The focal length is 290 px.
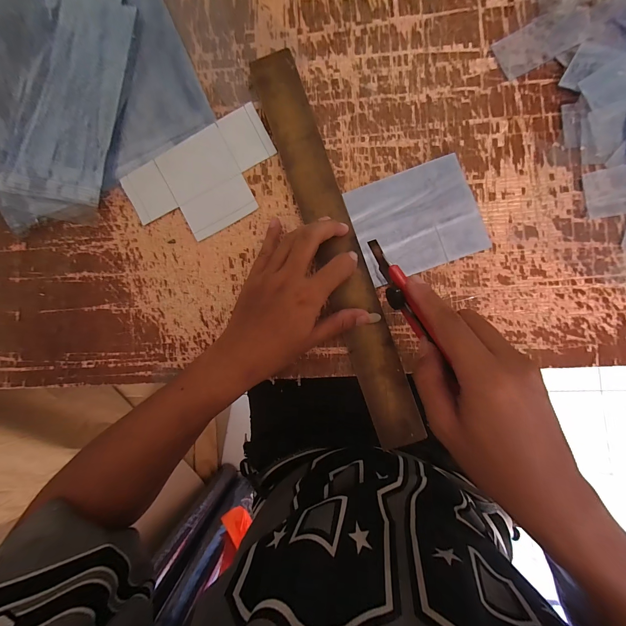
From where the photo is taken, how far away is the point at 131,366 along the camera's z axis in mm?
318

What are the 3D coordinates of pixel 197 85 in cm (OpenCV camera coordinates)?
(-12.9, -25.4, 32.0)

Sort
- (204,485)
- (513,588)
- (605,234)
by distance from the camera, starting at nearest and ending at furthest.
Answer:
1. (513,588)
2. (605,234)
3. (204,485)

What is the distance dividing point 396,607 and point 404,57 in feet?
1.656

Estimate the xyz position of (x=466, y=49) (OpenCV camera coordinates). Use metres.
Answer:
(0.165, -0.284, 0.309)

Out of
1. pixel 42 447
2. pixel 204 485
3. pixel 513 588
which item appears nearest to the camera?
pixel 513 588

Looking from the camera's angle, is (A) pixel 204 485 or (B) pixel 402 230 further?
(A) pixel 204 485

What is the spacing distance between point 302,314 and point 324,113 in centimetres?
23.0

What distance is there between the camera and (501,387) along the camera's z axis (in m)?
0.178

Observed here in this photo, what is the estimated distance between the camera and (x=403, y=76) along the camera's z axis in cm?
31.1

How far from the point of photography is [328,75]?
317 millimetres

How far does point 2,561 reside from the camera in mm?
235

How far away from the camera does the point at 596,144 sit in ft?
0.950

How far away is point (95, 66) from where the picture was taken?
0.311m

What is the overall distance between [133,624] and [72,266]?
332 mm

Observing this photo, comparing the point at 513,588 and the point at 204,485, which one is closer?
the point at 513,588

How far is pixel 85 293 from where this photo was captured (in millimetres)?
324

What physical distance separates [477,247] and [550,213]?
8.2 cm

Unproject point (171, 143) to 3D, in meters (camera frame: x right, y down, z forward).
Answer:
(-0.157, -0.189, 0.320)

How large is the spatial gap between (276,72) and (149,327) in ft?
1.011

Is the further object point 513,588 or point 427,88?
point 427,88

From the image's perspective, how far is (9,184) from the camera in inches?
12.22

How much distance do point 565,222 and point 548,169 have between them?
0.058 meters
